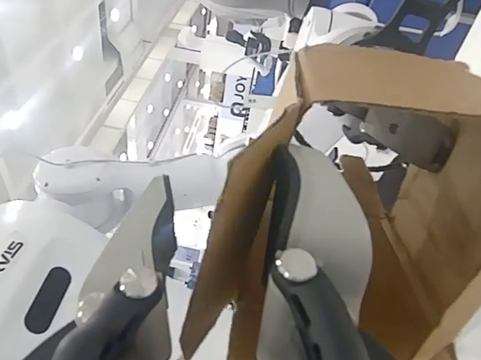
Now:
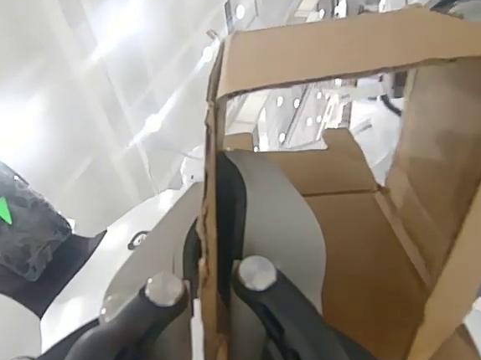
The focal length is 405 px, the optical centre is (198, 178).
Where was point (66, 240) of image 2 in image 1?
out of view
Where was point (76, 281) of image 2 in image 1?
out of view
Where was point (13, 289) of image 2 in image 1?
out of view
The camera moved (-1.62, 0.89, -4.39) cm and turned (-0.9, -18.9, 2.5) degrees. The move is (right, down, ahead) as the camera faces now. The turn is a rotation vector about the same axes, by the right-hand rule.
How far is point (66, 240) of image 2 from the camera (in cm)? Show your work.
Same point in image 1: out of view, so can't triangulate
Depth by eye ≈ 56.6 cm
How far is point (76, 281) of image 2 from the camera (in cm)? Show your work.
Same point in image 1: out of view, so can't triangulate
Depth by eye ≈ 48.8 cm
